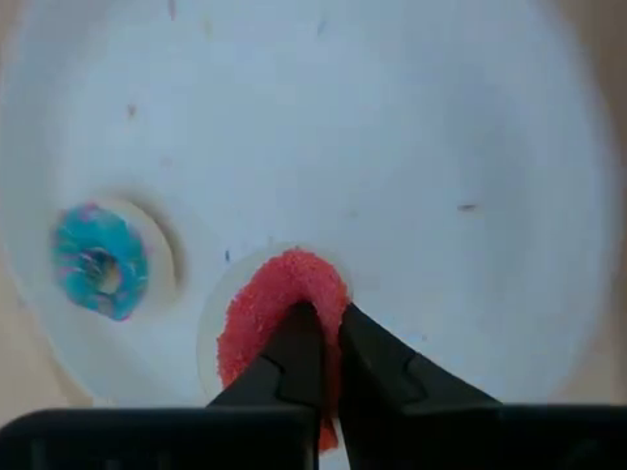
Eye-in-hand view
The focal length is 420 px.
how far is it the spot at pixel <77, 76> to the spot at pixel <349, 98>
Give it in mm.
92 millimeters.
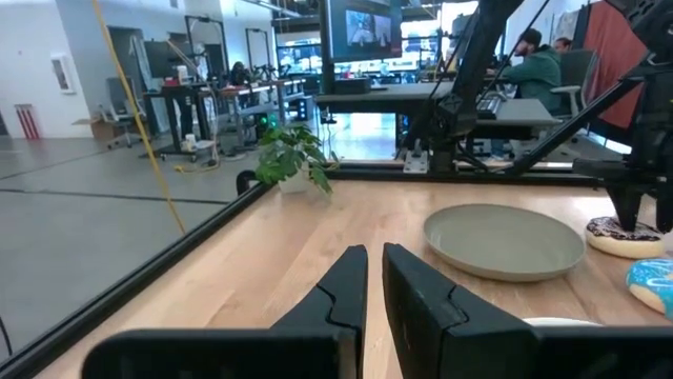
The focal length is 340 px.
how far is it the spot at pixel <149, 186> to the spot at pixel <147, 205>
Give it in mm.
494 millimeters.
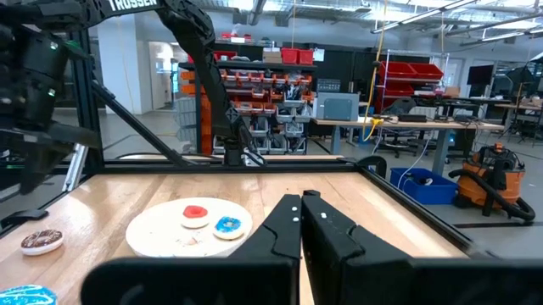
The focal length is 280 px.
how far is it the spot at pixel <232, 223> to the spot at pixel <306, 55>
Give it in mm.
1925 millimeters.
